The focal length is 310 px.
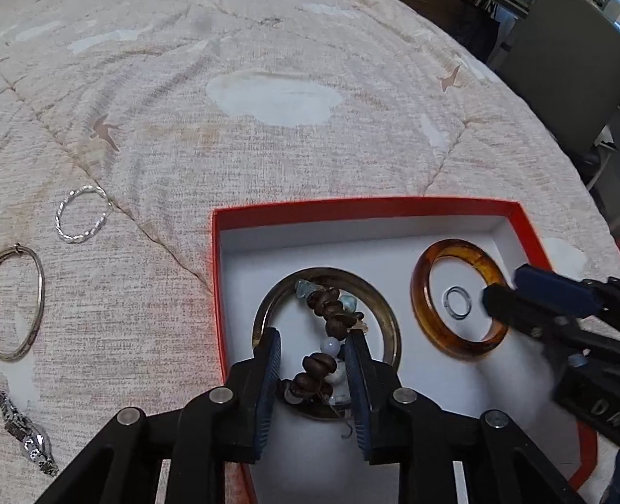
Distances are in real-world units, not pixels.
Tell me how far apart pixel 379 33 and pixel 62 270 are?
48.5 cm

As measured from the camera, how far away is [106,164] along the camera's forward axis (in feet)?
0.53

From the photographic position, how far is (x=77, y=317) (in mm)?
121

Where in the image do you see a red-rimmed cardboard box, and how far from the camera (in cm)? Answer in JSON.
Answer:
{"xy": [355, 209], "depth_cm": 15.4}

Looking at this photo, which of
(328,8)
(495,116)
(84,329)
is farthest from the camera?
(328,8)

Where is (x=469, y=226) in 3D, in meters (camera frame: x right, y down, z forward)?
(0.109, -0.018, 0.188)

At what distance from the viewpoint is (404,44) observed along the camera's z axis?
0.36m

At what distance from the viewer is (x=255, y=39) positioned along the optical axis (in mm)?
286

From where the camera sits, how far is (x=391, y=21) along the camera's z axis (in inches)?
15.88

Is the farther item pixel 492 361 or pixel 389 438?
pixel 492 361

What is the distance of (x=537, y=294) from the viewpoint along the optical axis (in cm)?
13.7

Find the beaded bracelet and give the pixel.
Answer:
[330,343]

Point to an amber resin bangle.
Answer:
(425, 318)

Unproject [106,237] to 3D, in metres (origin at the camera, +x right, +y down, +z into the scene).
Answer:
(-0.113, -0.009, 0.143)

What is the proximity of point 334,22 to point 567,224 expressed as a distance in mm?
411

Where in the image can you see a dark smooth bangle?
[385,318]

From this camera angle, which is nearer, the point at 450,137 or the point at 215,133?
the point at 215,133

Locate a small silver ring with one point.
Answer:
(457,303)

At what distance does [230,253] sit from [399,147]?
0.16 m

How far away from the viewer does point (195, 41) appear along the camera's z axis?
26.4cm

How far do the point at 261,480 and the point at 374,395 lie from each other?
0.08 m

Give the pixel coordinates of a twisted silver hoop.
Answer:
(82, 214)

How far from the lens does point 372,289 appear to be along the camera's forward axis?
0.16 metres
